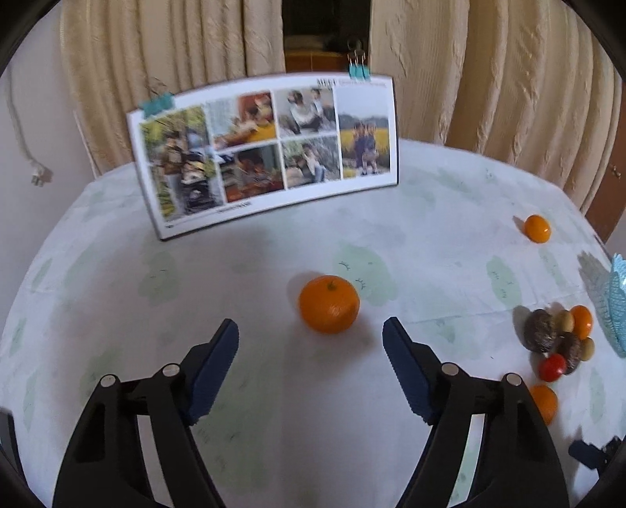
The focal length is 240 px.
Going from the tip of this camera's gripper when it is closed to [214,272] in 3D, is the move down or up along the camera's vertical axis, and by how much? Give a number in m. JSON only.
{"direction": "up", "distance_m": 0.022}

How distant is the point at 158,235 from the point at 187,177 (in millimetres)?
70

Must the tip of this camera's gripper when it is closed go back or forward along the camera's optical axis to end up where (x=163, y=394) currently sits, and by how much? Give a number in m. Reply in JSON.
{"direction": "back", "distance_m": 0.073}

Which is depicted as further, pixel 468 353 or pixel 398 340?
pixel 468 353

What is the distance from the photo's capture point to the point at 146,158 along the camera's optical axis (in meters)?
0.178

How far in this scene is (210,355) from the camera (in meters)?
0.082

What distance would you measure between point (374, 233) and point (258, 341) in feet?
0.480

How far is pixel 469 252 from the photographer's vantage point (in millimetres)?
211

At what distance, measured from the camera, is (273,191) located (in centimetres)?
24.2

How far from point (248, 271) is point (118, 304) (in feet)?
0.435

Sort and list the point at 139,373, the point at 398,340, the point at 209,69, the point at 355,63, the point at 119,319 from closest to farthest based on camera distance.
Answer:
1. the point at 398,340
2. the point at 139,373
3. the point at 119,319
4. the point at 209,69
5. the point at 355,63

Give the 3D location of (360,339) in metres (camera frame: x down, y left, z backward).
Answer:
(0.056, -0.034, -0.156)

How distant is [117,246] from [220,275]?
15.9cm

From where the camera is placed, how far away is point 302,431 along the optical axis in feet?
0.376

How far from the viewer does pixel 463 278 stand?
18.9cm

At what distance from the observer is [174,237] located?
8.91 inches

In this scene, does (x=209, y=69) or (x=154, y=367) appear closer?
(x=154, y=367)

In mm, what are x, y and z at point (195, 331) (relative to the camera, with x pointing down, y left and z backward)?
(54, 85, -158)

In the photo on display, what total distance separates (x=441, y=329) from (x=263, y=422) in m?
0.141

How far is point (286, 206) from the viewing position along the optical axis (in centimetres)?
25.6

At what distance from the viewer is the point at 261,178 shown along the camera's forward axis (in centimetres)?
23.1

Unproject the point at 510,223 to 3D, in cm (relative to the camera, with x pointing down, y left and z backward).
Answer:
(-4.7, -27.9, -24.5)

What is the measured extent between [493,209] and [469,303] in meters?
0.190

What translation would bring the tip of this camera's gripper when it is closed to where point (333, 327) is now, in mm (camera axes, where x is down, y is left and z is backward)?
(9, -15, -17)

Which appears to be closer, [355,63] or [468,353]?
[468,353]

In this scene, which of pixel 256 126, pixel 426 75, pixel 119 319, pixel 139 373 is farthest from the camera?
pixel 426 75

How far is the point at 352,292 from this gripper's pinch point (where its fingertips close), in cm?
3.7
